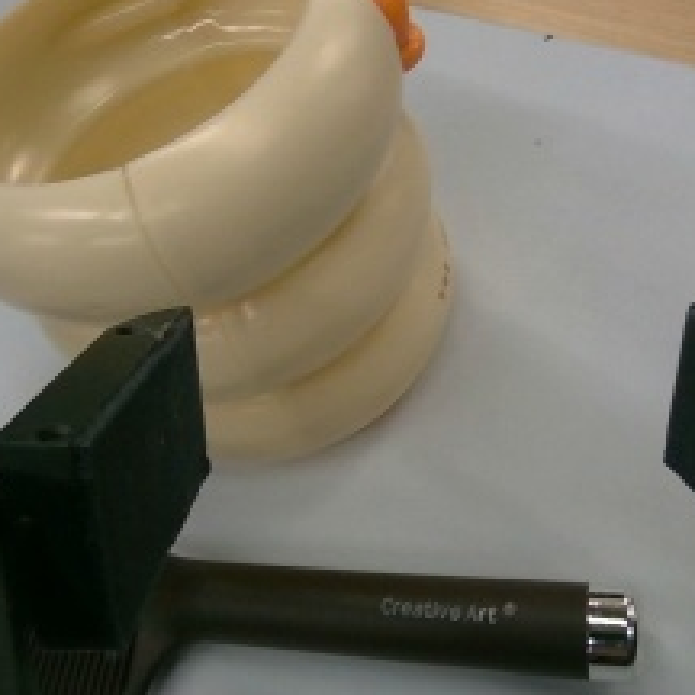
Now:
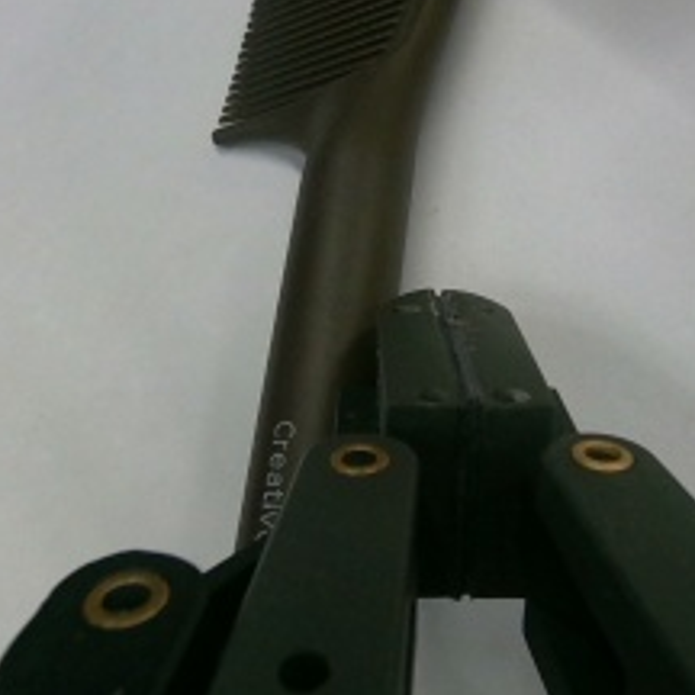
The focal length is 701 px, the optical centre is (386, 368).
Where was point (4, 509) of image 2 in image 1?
out of view
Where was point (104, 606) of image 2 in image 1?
on the gripper
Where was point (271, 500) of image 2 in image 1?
on the gripper
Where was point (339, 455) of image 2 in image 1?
on the gripper
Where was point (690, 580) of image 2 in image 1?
on the gripper
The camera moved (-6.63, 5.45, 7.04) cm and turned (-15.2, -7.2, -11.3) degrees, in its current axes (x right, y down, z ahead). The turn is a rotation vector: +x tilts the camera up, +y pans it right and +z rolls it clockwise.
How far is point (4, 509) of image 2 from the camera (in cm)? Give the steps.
Same point in image 1: out of view, so can't triangulate
Estimated depth ≈ 12.1 cm
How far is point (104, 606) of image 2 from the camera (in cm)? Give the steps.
Same point in image 1: it moves with the camera, so can't triangulate
Estimated depth ≈ 5.9 cm
